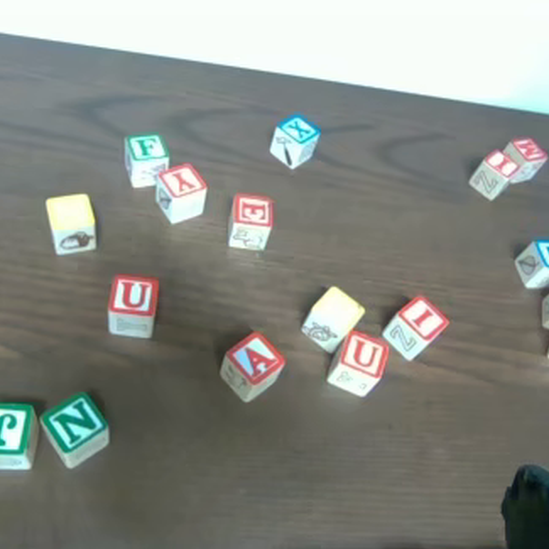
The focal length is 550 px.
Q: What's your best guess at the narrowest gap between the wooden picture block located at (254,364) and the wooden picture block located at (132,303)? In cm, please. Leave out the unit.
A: 5
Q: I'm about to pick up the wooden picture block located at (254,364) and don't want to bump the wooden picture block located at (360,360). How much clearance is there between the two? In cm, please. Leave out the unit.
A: 4
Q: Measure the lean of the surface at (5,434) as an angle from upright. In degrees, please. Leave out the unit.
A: 89
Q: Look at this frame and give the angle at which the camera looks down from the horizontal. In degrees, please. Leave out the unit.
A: 53
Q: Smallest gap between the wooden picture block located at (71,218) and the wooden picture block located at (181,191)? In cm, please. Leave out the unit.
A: 6
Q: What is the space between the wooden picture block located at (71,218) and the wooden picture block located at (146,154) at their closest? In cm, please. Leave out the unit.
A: 5
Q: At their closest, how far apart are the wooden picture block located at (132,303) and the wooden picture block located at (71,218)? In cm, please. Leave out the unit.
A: 5
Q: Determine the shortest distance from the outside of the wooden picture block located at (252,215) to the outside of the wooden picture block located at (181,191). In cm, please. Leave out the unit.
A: 2
